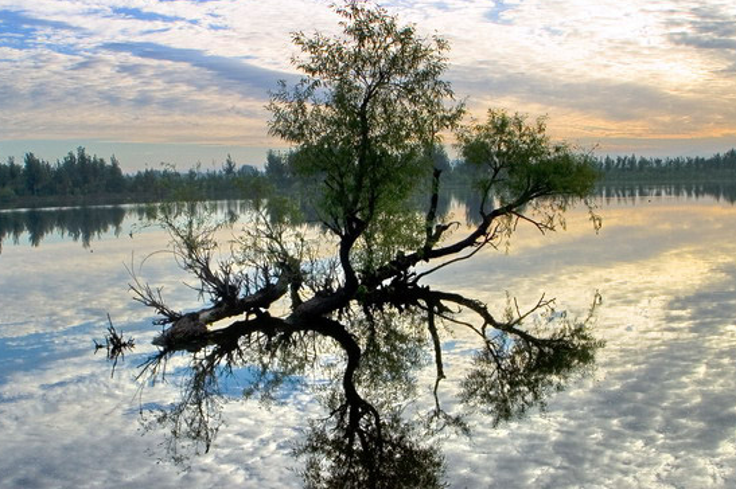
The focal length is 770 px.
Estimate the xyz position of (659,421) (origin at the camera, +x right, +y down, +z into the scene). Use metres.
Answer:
(4.94, 3.00, 13.25)

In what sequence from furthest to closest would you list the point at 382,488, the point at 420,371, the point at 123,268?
the point at 123,268 > the point at 420,371 > the point at 382,488

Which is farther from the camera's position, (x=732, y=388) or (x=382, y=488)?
(x=732, y=388)

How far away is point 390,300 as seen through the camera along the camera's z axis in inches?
1125

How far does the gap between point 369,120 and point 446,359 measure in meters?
10.7

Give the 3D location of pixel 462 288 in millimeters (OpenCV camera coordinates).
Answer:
(3690, 1731, 30654)

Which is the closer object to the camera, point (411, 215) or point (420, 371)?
point (420, 371)

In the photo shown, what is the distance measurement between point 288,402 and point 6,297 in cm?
2033

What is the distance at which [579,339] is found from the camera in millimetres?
19924

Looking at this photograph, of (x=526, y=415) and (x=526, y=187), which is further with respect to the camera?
(x=526, y=187)

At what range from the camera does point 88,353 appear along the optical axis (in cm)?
2013

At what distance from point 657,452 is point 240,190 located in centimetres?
1842

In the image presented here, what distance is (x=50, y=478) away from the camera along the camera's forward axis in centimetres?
1133

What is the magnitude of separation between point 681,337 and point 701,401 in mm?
5694

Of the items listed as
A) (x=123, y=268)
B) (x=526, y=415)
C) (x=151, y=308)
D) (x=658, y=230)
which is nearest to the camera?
(x=526, y=415)

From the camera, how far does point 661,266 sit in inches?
1368

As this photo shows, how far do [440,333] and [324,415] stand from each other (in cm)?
819

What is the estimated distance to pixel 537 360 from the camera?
58.9 feet

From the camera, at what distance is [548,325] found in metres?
21.9

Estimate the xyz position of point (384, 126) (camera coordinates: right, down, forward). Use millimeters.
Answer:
(529, -3986, 26619)

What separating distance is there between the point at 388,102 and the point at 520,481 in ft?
58.6

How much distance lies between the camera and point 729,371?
16.3 metres

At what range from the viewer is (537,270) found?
3524 centimetres
